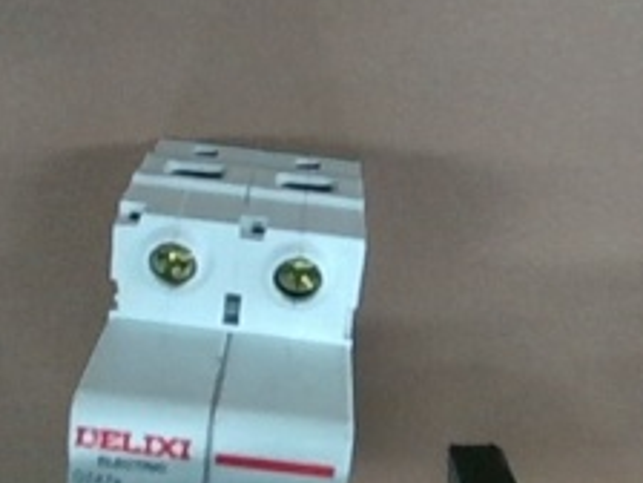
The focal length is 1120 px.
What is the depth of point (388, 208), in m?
0.20
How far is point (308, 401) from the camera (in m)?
0.14
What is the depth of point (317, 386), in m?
0.15
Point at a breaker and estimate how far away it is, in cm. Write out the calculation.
Pixel: (210, 424)
Edge pixels: (69, 424), (348, 463)
Size in pixels = √((348 - 69)² + (463 - 424)²) = 282 px
Actual size ≈ 3.5 cm
Depth = focal length × actual size / size in pixels = 1120 × 3.5 / 282 = 13.9 cm
